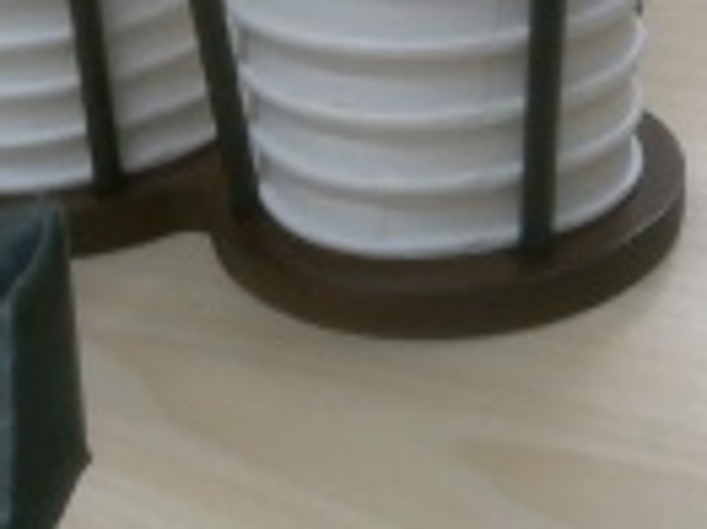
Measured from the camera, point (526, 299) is 22 cm away.
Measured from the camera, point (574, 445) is 20 cm away.
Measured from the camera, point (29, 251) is 9 cm away.
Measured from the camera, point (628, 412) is 20 cm away.
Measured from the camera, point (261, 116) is 23 cm away.
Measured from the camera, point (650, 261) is 24 cm away.
